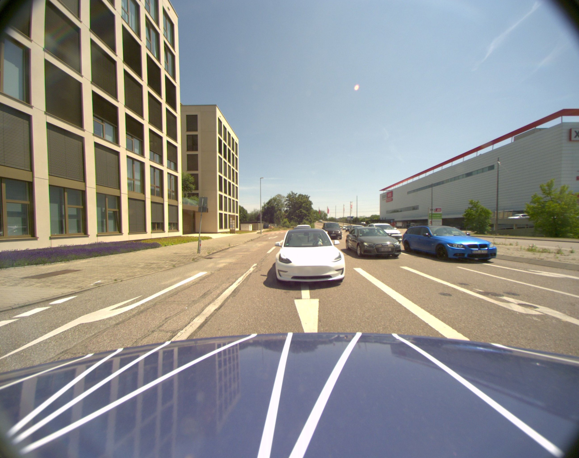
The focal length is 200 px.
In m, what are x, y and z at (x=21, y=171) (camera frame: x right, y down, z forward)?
(-13.95, -3.09, 10.54)

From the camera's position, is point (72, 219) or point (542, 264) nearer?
point (542, 264)

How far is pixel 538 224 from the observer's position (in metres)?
28.1

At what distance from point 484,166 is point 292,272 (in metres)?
99.8

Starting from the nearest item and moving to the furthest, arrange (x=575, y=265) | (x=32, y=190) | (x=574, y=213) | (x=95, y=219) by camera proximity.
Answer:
(x=575, y=265), (x=32, y=190), (x=95, y=219), (x=574, y=213)

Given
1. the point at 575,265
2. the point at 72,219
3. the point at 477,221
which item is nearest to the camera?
the point at 575,265

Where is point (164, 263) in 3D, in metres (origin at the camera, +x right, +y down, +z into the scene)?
(-6.23, 1.59, 10.03)

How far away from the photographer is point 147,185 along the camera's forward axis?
19.3 meters

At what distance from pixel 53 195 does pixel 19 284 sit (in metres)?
9.42

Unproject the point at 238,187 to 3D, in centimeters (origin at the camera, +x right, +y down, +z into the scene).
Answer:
(-1291, -1066, 5013)

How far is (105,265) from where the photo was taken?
906 centimetres

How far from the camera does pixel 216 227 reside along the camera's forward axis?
36.9 m

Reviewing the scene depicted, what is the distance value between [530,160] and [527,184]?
664 centimetres

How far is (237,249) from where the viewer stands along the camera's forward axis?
52.4ft

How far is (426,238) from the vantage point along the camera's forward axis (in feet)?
30.4

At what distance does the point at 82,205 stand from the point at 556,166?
3616 inches

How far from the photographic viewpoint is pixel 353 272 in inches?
278

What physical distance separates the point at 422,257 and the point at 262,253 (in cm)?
864

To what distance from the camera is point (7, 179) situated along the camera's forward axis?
32.6ft

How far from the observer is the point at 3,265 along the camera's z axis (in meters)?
7.33

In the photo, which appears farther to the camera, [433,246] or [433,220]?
[433,220]

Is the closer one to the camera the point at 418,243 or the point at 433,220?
the point at 418,243

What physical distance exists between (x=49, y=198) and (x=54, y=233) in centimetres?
210
